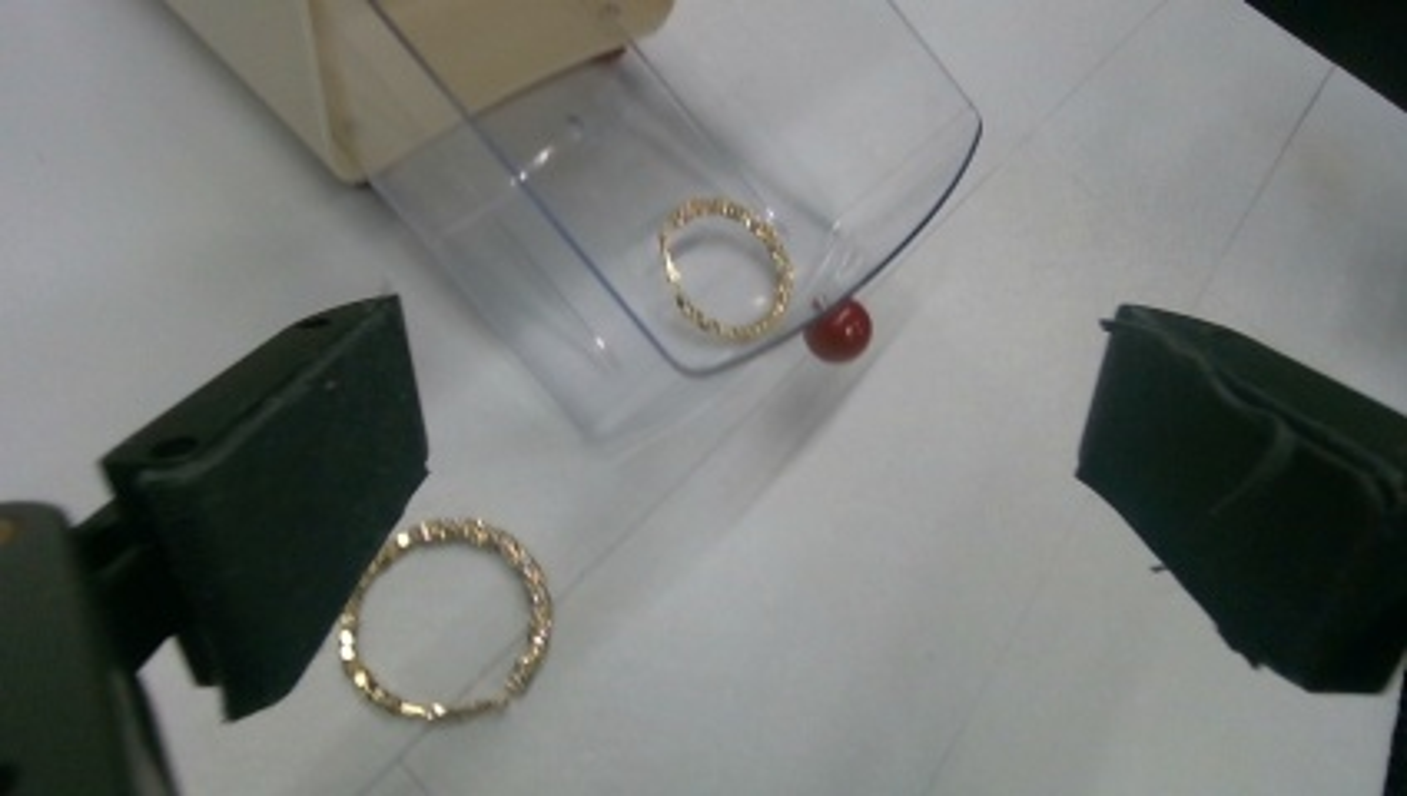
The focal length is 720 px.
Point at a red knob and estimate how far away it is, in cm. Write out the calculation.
Location: (837, 326)
Opposite edges: (815, 353), (867, 318)
Apparent size = sqrt((867 - 815)^2 + (353 - 318)^2) = 63 px
Physical size ≈ 1.6 cm
Distance = focal length * physical size / apparent size = 720 * 1.6 / 63 = 18.3 cm
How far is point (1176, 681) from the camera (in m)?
0.199
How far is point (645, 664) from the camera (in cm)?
16.3
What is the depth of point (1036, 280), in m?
0.259
